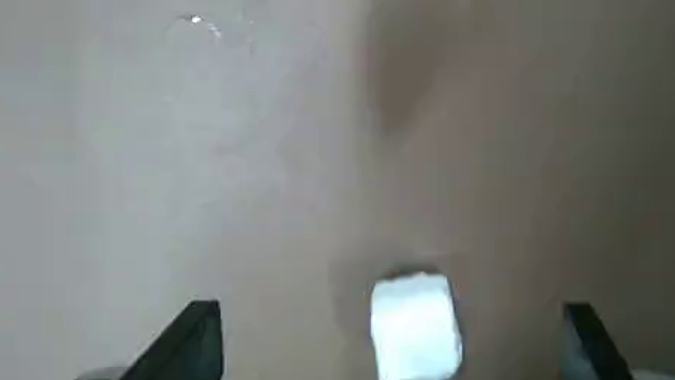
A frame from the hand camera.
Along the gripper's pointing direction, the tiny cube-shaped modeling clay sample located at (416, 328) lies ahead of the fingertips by 3 in.
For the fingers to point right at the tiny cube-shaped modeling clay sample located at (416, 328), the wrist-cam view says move down.
